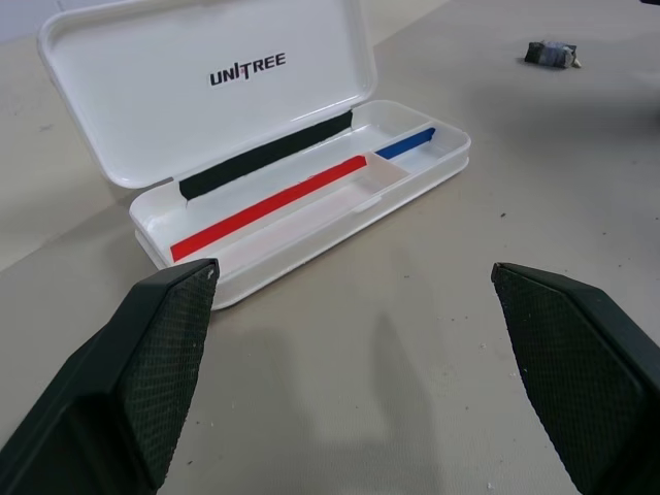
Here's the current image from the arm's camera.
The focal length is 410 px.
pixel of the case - (309, 197)
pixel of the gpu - No gpu in view
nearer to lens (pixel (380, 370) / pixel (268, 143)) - Pixel (380, 370)
